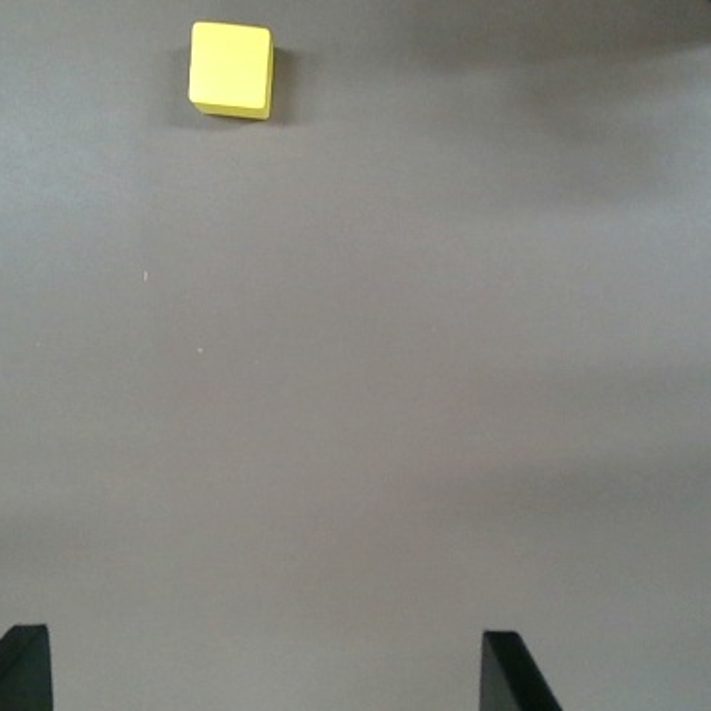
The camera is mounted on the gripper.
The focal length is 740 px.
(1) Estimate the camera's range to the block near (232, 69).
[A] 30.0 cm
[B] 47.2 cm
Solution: B
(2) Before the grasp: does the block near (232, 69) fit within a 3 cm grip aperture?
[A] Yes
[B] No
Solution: B
